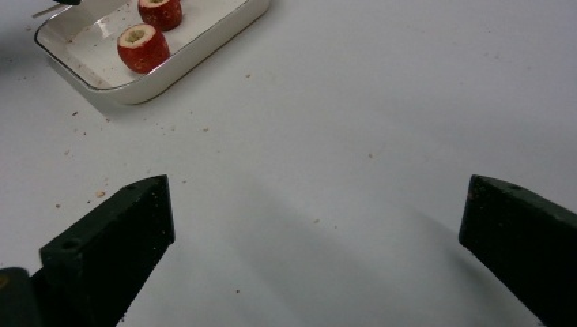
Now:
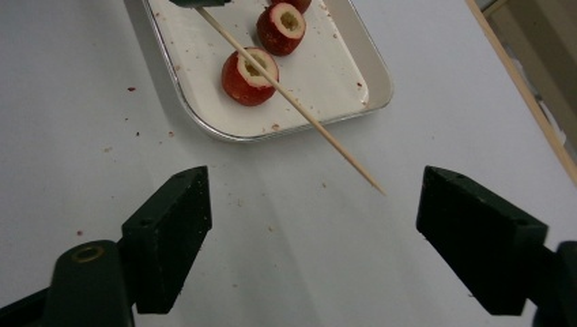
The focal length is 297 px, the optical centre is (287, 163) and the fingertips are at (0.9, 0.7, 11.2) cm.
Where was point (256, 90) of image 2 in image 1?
[141, 48]
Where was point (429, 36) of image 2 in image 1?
out of view
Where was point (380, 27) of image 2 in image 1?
out of view
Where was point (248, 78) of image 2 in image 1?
[130, 45]
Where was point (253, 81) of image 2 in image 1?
[135, 43]
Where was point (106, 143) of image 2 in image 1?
[65, 148]
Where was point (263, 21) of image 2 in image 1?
[139, 12]
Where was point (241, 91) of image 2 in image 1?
[134, 58]
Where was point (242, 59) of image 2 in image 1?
[123, 38]
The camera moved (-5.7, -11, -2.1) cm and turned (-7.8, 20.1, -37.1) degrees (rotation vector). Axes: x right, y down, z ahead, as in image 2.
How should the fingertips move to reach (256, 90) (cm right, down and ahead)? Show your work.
In image 1: (141, 48)
Lens distortion: small
Without the rotation = (141, 48) rotated by (7.8, -20.1, 37.1) degrees = (127, -161)
Disparity in y = -161 - 90 = -251 px
Pixels from centre = -161 - 163 = -324 px
Depth = (focal length · move down - pixels from centre · move ahead) / disparity = (297 · (-11) - (-324) · (-2.1)) / (-251) = (-3267 - 680.4) / (-251) = -3947.4 / (-251) = 15.7 cm
Right of the camera = (x - centre x) · depth / focal length = (256 - 287) · 15.7 / 297 = -1.6 cm
Down from the camera = (y - centre y) · depth / focal length = (90 - 163) · 15.7 / 297 = -3.9 cm
Offset = (right, down, depth) - fingertips = (-1.6, -3.9, 15.7) - (0.9, 0.7, 11.2) = (-2.5, -4.6, 4.5) cm
Between the fingers? no
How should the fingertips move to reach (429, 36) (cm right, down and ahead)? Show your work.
In image 1: out of view, so can't triangulate
Estimated depth ≈ 30.1 cm
Right of the camera ≈ 14.5 cm
Down from the camera ≈ -13.0 cm
Offset = (right, down, depth) - fingertips = (14.5, -13.0, 30.1) - (0.9, 0.7, 11.2) = (13.6, -13.7, 18.9) cm
Between the fingers? no
